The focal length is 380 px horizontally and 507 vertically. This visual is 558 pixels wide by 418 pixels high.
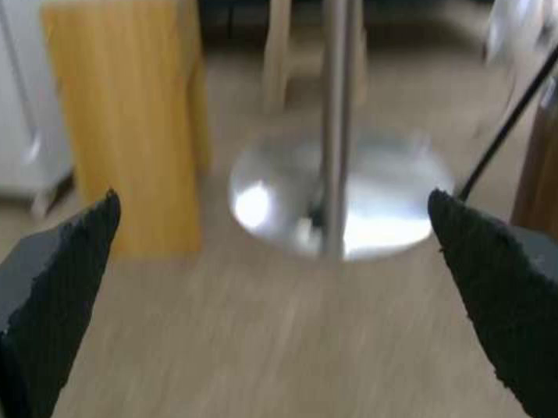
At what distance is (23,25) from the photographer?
80.5 cm

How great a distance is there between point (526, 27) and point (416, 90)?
0.619m

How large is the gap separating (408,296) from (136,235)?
54.4 centimetres

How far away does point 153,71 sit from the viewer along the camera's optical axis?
25.66 inches

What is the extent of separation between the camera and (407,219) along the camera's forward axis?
33.54 inches

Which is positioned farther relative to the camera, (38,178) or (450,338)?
(38,178)

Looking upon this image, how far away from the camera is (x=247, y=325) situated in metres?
0.660

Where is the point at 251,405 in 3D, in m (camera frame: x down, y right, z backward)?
(0.216, -0.041, -0.549)

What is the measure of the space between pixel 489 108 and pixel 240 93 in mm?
914

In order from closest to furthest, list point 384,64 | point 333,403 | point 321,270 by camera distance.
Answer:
point 333,403
point 321,270
point 384,64

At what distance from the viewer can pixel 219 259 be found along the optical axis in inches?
31.13

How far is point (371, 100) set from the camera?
56.57 inches

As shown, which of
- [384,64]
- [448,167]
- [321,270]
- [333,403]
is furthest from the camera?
[384,64]

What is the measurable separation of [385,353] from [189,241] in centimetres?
41.6

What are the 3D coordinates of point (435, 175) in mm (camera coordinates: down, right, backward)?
(-65, 391, -986)

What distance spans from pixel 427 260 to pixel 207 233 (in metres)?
0.466

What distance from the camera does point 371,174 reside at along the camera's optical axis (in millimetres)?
996

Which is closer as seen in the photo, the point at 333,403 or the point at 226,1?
the point at 333,403

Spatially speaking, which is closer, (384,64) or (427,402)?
(427,402)

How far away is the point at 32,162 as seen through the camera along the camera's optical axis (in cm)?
86.6

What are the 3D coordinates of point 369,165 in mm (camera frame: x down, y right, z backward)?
(-88, 238, -1031)

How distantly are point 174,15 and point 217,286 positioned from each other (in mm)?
380

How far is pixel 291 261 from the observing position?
778mm
